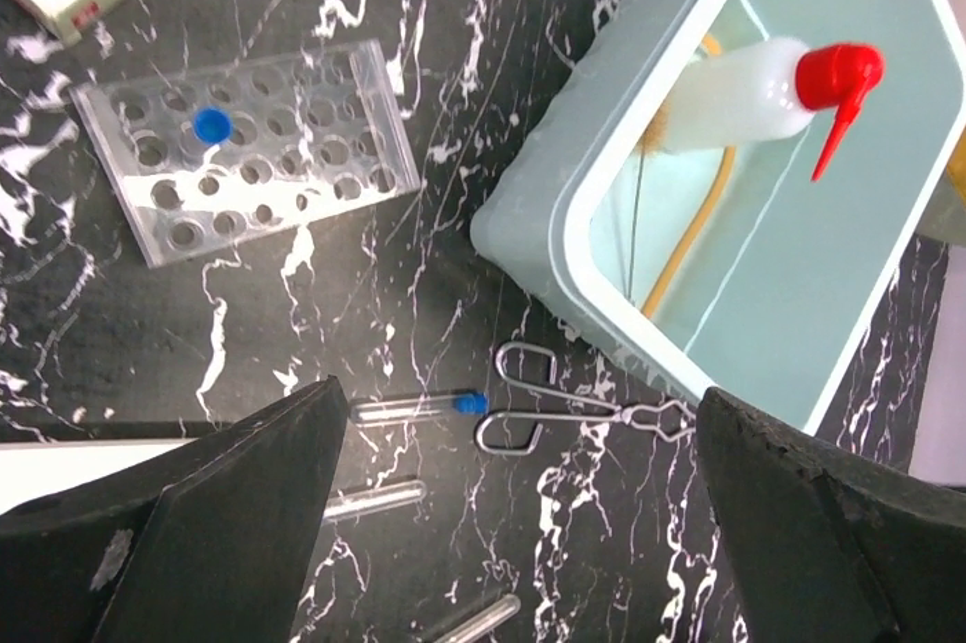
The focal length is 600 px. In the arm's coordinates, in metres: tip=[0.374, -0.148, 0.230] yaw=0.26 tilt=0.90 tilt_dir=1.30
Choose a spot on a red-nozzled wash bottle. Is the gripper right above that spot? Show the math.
Red-nozzled wash bottle: at (748, 95)
Going straight down, the gripper lands at: (314, 305)
Offset right in the image ~ 0.232 m
Offset up in the image ~ 0.121 m
Image right, in the arm's axes = (cos(yaw), sin(yaw)) = (cos(0.26), sin(0.26)) = (0.966, 0.257)
Image up, in the arm's axes = (-sin(yaw), cos(yaw)) = (-0.257, 0.966)
Move = offset right * image right + offset up * image up = 0.232 * (0.966, 0.257) + 0.121 * (-0.257, 0.966) = (0.193, 0.177) m
Goal = tip + move = (0.374, -0.148) + (0.193, 0.177) = (0.567, 0.029) m
Length of the move = sqrt(0.193**2 + 0.177**2) = 0.262 m
Lined up (within 0.02 m)? 0.262 >= 0.02, so no
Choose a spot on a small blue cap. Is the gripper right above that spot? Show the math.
Small blue cap: at (212, 123)
Going straight down, the gripper lands at: (314, 305)
Offset right in the image ~ -0.052 m
Offset up in the image ~ 0.079 m
Image right, in the arm's axes = (cos(yaw), sin(yaw)) = (cos(0.26), sin(0.26)) = (0.966, 0.257)
Image up, in the arm's axes = (-sin(yaw), cos(yaw)) = (-0.257, 0.966)
Move = offset right * image right + offset up * image up = -0.052 * (0.966, 0.257) + 0.079 * (-0.257, 0.966) = (-0.071, 0.063) m
Goal = tip + move = (0.374, -0.148) + (-0.071, 0.063) = (0.303, -0.085) m
Length of the move = sqrt((-0.071)**2 + 0.063**2) = 0.095 m
Lined up (within 0.02 m)? 0.095 >= 0.02, so no
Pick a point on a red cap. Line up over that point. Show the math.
Red cap: at (842, 68)
Going straight down, the gripper lands at: (314, 305)
Offset right in the image ~ 0.242 m
Offset up in the image ~ 0.127 m
Image right, in the arm's axes = (cos(yaw), sin(yaw)) = (cos(0.26), sin(0.26)) = (0.966, 0.257)
Image up, in the arm's axes = (-sin(yaw), cos(yaw)) = (-0.257, 0.966)
Move = offset right * image right + offset up * image up = 0.242 * (0.966, 0.257) + 0.127 * (-0.257, 0.966) = (0.201, 0.185) m
Goal = tip + move = (0.374, -0.148) + (0.201, 0.185) = (0.575, 0.037) m
Length of the move = sqrt(0.201**2 + 0.185**2) = 0.273 m
Lined up before moving (within 0.02 m)? 0.273 >= 0.02, so no
